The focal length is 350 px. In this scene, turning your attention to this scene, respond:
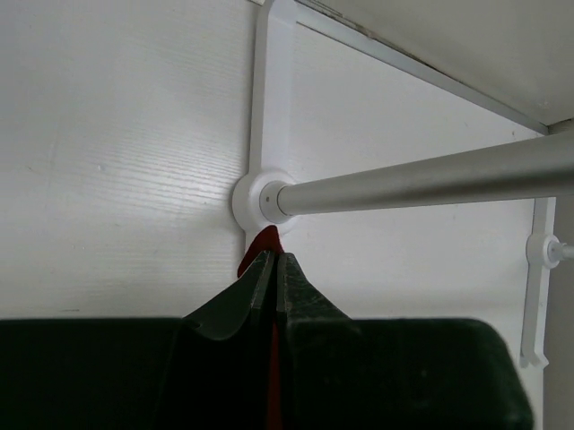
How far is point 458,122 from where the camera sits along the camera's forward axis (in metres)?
0.484

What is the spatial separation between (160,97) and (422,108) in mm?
323

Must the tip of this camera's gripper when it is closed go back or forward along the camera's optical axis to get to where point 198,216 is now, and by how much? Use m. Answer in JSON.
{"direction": "forward", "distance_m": 0.139}

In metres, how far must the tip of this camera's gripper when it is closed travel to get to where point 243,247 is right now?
0.163

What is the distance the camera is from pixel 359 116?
38.6 cm

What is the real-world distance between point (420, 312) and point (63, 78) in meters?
0.428

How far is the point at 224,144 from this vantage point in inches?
11.89

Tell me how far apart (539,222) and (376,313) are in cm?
38.7

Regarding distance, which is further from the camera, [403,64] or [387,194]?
[403,64]

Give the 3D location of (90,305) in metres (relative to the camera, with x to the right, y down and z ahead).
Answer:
(-0.141, 0.061, 0.247)

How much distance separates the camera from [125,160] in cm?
26.1

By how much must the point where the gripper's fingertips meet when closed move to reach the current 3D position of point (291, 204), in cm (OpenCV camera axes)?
(0.8, -2.8, 11.5)

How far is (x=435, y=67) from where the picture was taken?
1.573 ft

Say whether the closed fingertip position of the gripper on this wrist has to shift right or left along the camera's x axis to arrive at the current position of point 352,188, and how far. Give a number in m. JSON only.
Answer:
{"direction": "right", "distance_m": 0.043}

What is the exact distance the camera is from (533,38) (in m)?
0.410

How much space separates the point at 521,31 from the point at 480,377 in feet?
1.648

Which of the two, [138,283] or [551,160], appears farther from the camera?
[138,283]

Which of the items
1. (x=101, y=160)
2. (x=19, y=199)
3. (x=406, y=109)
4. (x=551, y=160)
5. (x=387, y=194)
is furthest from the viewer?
(x=406, y=109)

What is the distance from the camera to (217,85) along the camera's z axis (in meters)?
0.300

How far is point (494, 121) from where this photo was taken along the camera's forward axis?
1.751 feet

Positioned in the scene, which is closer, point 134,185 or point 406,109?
point 134,185

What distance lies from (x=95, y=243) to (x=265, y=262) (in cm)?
17.8

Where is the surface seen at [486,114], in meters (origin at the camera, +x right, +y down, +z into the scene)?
(0.296, -0.159, 0.522)

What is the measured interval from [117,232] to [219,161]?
3.87 inches

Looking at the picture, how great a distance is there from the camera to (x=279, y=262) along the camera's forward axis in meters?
0.129

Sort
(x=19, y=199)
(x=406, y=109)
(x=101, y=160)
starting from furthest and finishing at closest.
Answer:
(x=406, y=109) > (x=101, y=160) > (x=19, y=199)

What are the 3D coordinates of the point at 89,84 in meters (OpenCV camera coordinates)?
(-0.144, -0.098, 0.250)
